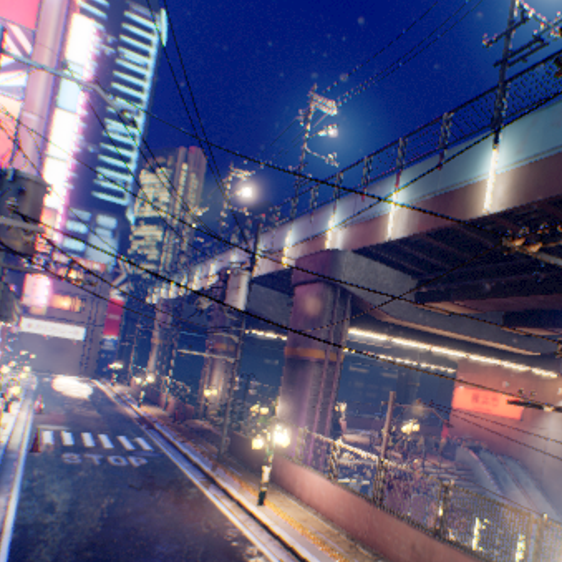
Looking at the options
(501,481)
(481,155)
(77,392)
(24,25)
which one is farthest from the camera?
(77,392)

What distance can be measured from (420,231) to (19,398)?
2524cm

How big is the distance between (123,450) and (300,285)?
10121 millimetres

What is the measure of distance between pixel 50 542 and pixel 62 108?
121 feet

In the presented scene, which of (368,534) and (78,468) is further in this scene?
(78,468)

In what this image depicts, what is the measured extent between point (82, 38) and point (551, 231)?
38.5m

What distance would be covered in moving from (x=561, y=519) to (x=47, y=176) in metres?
40.3

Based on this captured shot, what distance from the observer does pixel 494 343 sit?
24712 millimetres

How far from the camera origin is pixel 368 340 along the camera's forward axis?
37.9 m

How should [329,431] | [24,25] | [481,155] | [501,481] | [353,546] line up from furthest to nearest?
1. [24,25]
2. [501,481]
3. [329,431]
4. [481,155]
5. [353,546]

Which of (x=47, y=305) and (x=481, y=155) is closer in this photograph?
(x=481, y=155)

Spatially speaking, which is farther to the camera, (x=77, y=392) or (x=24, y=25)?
(x=77, y=392)

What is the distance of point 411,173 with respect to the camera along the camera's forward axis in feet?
62.3

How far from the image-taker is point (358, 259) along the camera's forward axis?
22092 millimetres

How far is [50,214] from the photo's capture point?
41522 mm

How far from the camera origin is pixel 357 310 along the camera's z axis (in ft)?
77.0

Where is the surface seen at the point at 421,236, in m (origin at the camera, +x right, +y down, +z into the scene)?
(4.90, -1.49, 18.06)

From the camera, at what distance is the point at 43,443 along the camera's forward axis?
71.3 ft

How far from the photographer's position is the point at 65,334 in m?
62.8

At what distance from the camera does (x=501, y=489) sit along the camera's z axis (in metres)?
26.2

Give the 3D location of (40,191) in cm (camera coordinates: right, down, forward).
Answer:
(-481, -171, 1248)

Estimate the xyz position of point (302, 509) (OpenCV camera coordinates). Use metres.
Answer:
(0.65, 6.88, 15.20)

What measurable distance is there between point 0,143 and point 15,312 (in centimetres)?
1614
